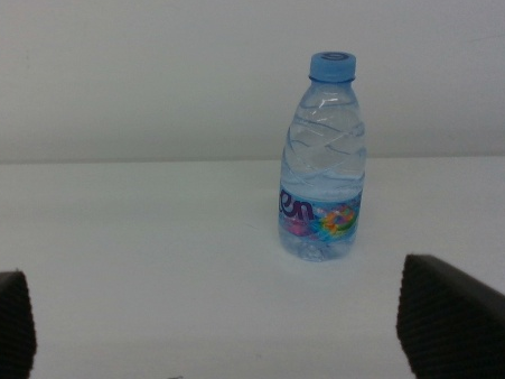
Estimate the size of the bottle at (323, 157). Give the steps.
Real size ≈ 16.2 cm
Endpoints: (313, 260), (334, 52)
Size in the image = √((334 − 313)² + (260 − 52)²) = 209 px
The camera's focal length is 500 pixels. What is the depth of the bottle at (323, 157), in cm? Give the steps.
Distance from the camera = focal length × real size ÷ size in the image = 500 × 16.2 ÷ 209 = 38.8 cm
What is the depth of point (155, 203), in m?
0.526
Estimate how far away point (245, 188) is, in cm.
54.8
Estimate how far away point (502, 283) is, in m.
0.400
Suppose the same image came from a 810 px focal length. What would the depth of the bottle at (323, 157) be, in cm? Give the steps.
Distance from the camera = focal length × real size ÷ size in the image = 810 × 16.2 ÷ 209 = 62.8 cm
